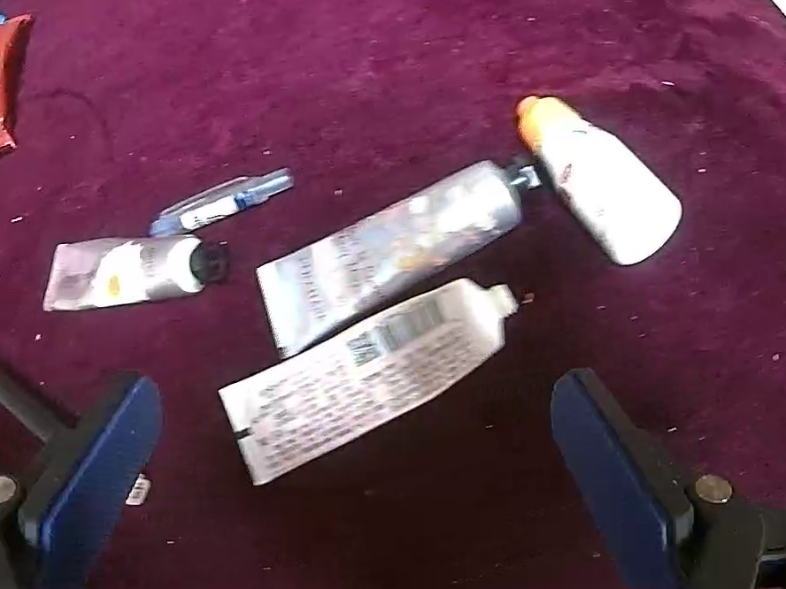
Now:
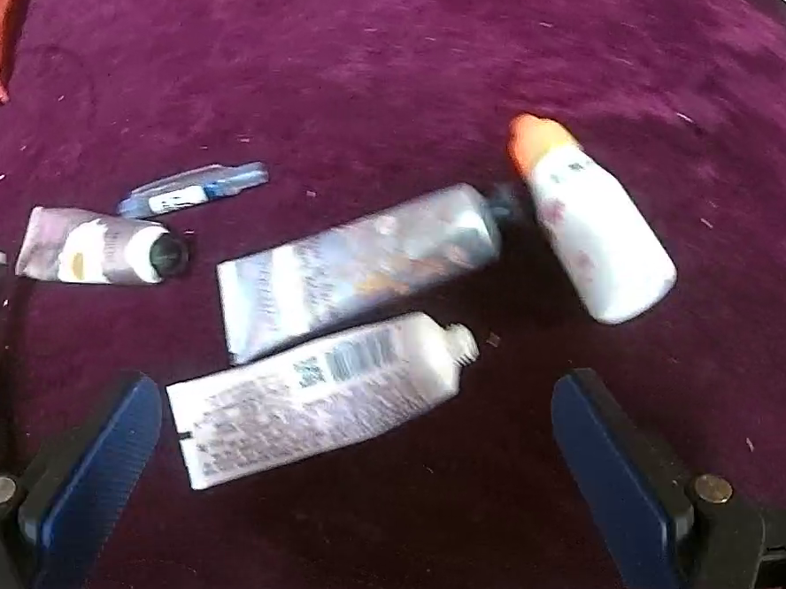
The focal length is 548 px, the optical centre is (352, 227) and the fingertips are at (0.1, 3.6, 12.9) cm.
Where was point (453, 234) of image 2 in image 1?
[481, 205]
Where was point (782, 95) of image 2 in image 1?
[753, 53]
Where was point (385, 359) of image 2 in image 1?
[436, 322]
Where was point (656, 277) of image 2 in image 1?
[667, 219]
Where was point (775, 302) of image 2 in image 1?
[775, 228]
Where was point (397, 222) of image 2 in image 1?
[429, 201]
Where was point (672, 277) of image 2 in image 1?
[679, 218]
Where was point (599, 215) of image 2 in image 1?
[608, 171]
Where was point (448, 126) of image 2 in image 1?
[457, 116]
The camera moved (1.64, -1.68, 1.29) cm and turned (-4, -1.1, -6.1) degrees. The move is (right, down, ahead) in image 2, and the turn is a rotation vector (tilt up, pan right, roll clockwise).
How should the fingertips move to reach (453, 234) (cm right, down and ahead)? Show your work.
Same point in image 1: (481, 205)
Lens distortion: small
Corrected for the turn = (481, 205) rotated by (4, 1.1, 6.1) degrees = (496, 181)
Disparity in y = 181 − 234 = -53 px
Pixels from centre = 181 − 227 = -46 px
Depth = (focal length × move down − pixels from centre × move ahead) ÷ disparity = (548 × (-1.68) − (-46) × 1.29) ÷ (-53) = (-920.64 − (-59.34)) ÷ (-53) = -861.3 ÷ (-53) = 16.3 cm
Right of the camera = (x − centre x) × depth ÷ focal length = (453 − 352) × 16.3 ÷ 548 = 3.0 cm
Down from the camera = (y − centre y) × depth ÷ focal length = (234 − 227) × 16.3 ÷ 548 = 0.2 cm
Offset = (right, down, depth) − fingertips = (3.0, 0.2, 16.3) − (0.1, 3.6, 12.9) = (2.9, -3.4, 3.4) cm
Would the fingertips close on that exact spot? no
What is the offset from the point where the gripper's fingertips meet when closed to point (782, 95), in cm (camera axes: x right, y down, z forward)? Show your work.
Same point in image 1: (753, 53)
Lens distortion: too large to triangulate
Depth ≈ 15.0 cm
Right of the camera ≈ 15.8 cm
Down from the camera ≈ -4.8 cm
Offset = (right, down, depth) − fingertips = (15.8, -4.8, 15.0) − (0.1, 3.6, 12.9) = (15.7, -8.4, 2.1) cm
Would the fingertips close on that exact spot? no
